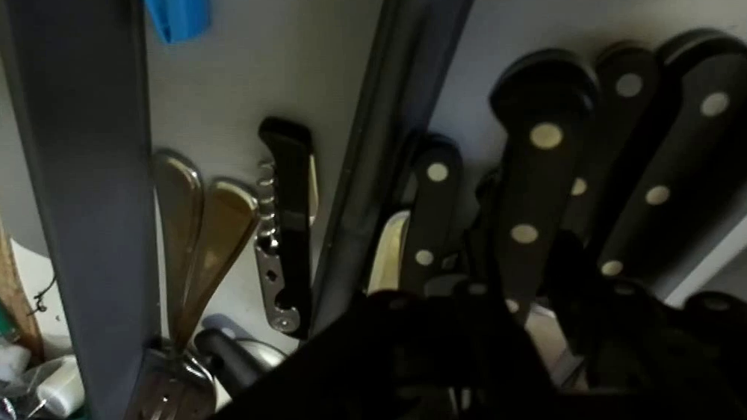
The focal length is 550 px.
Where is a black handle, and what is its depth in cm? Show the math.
Pixel: (437, 167)
Endpoints: (411, 213), (450, 218)
Size in pixels = √((450 − 411)² + (218 − 213)²) = 39 px
Actual size ≈ 1.5 cm
Distance = focal length × actual size ÷ size in pixels = 550 × 1.5 ÷ 39 = 21.2 cm
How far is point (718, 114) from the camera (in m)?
0.160
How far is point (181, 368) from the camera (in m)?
0.319
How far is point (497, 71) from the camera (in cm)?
18.3
